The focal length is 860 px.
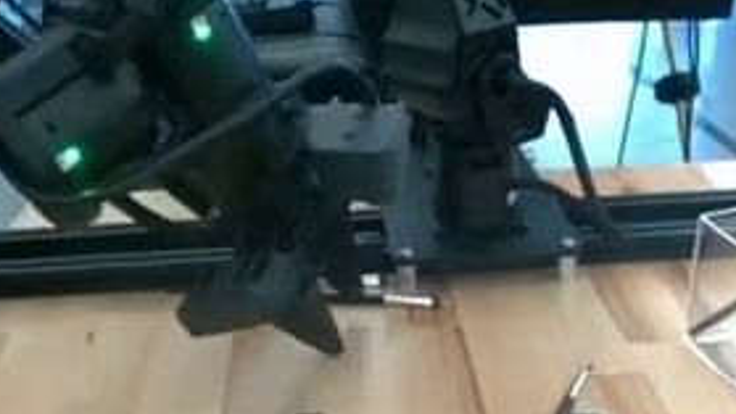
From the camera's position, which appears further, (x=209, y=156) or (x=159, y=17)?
(x=209, y=156)

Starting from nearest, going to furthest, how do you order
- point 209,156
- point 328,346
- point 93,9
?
point 93,9 < point 209,156 < point 328,346

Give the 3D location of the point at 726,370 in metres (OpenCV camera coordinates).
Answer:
(0.195, 0.089, 0.456)

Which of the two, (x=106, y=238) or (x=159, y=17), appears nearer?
(x=159, y=17)

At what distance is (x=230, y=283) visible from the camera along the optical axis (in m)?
0.414

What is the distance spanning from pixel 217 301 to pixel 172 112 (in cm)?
9.2

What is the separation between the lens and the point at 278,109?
1.409 feet

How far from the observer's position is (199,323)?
408 mm

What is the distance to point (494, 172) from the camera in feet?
1.871

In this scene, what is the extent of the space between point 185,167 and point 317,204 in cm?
7.1

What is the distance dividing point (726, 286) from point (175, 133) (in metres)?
0.356

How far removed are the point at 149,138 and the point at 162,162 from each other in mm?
14

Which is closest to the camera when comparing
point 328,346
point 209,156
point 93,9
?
point 93,9

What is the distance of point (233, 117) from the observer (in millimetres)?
406

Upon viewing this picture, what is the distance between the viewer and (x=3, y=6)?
0.415 metres

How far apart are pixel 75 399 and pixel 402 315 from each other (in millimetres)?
199

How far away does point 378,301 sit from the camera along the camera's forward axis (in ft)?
1.800

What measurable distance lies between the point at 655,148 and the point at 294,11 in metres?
0.599

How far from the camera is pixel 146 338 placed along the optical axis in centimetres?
51.9

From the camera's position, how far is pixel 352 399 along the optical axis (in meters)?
0.452

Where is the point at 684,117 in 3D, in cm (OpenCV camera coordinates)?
(44.7, -12.4, 122.6)

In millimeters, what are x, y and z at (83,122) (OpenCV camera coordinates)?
(-123, -36, 377)
